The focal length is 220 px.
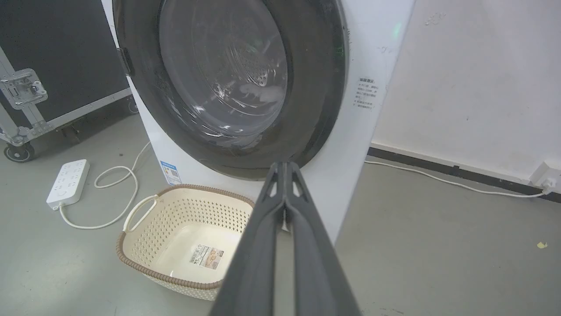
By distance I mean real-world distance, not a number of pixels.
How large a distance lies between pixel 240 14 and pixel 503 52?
802 mm

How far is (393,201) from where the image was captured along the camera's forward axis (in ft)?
2.550

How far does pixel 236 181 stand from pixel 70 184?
0.690 m

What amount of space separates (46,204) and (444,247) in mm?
1349

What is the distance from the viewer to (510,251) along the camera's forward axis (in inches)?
24.10

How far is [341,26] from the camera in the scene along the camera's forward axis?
0.882 feet

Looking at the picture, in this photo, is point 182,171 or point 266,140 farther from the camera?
point 182,171

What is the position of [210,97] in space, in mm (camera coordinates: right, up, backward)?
(-165, 143, -523)

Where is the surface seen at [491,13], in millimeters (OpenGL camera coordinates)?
(626, 419, -585)

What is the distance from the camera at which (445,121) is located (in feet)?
2.570

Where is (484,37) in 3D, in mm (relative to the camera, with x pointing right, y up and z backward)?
(633, 362, -619)

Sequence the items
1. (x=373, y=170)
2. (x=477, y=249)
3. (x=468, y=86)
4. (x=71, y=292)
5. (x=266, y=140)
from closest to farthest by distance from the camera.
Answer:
(x=266, y=140) < (x=71, y=292) < (x=477, y=249) < (x=468, y=86) < (x=373, y=170)

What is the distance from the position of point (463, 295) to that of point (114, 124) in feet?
5.398

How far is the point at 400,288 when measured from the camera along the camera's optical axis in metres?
0.544

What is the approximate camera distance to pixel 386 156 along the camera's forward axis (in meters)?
0.951

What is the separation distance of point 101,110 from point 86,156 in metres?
0.413

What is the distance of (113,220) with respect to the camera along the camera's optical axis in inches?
27.04

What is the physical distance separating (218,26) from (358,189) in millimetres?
703

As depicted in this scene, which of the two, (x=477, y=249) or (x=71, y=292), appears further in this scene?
(x=477, y=249)

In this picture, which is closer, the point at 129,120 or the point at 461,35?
the point at 461,35

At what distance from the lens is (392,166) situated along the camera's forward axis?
925 mm

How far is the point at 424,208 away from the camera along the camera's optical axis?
74.9 cm

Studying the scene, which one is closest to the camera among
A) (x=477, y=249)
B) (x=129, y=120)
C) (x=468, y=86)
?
(x=477, y=249)
